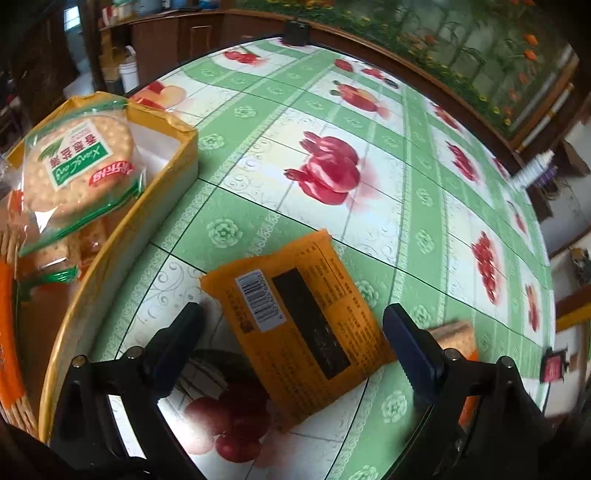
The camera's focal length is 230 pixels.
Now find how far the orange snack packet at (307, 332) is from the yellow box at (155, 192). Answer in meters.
0.103 meters
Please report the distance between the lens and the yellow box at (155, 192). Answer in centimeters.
9.7 centimeters
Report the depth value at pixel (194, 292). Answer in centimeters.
11.6 centimeters
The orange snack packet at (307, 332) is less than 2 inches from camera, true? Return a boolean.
False
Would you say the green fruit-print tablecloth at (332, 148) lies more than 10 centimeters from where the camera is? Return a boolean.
True
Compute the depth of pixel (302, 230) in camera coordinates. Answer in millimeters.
150 millimeters
